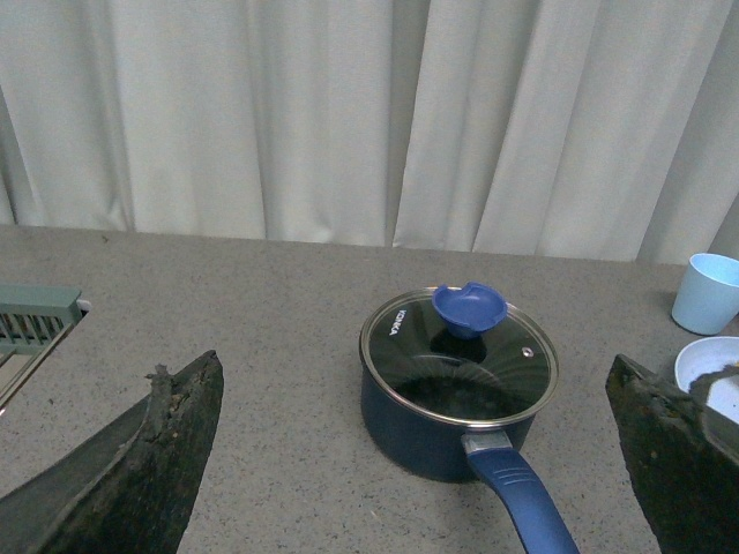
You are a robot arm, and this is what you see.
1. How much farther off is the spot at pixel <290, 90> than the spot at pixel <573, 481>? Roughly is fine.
21 cm.
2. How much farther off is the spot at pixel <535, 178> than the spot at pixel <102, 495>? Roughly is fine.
58 cm.
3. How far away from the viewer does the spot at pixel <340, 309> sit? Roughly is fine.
58 cm.
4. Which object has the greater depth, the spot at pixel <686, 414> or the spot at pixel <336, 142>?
The spot at pixel <336, 142>.
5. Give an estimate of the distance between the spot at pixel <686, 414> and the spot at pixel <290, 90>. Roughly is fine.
61 cm.
